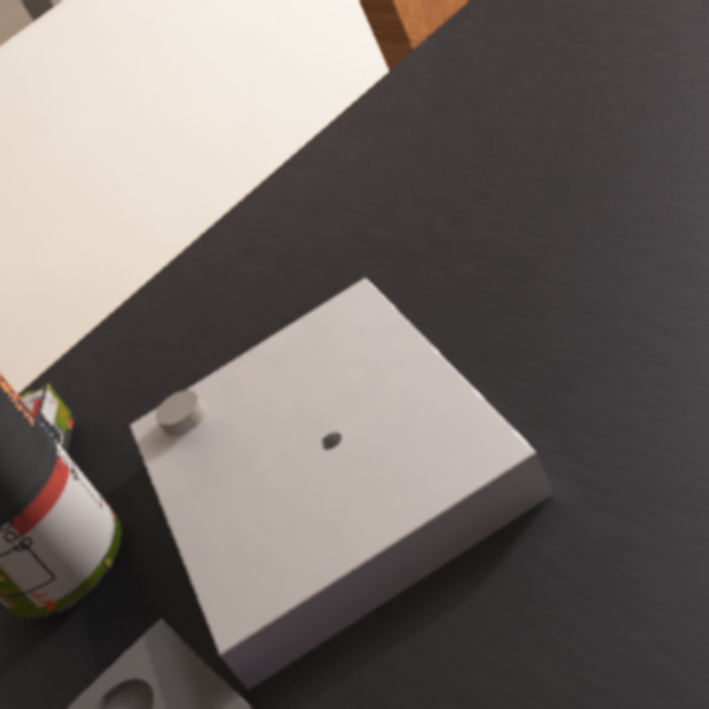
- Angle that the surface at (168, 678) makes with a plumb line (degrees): 90
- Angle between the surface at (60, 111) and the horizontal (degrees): 90
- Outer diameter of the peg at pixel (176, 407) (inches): 1
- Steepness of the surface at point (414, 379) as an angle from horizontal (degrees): 0
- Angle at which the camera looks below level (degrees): 35
